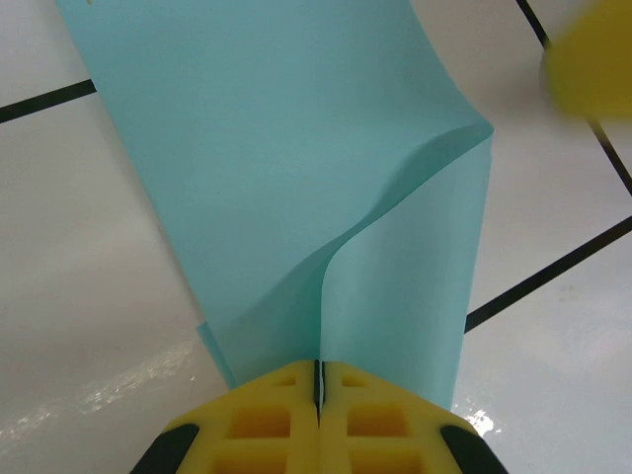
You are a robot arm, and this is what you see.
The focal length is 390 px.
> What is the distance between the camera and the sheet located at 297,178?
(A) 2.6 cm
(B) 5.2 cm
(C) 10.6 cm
C
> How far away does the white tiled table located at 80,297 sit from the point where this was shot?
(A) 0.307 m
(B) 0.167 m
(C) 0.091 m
C
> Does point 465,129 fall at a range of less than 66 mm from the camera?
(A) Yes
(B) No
B
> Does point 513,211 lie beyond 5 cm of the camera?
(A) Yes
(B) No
A
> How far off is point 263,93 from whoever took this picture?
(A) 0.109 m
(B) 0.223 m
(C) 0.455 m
A
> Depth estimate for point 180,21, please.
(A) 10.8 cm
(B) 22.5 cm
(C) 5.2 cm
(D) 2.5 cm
A
